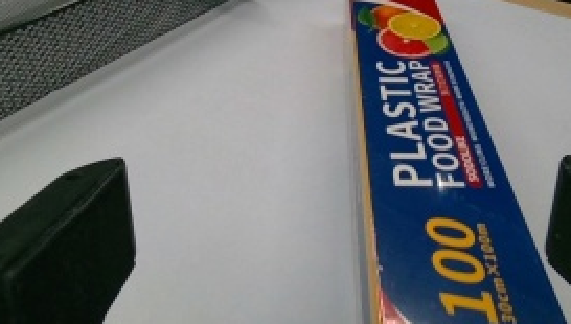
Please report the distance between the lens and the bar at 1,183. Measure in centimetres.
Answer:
I can't tell, because I don't see any bar.
How far is the plastic wrap box at 436,195 from me, looking through this camera in centimetres?
Answer:
The z-distance from the camera to the plastic wrap box at 436,195 is 15.8 cm.
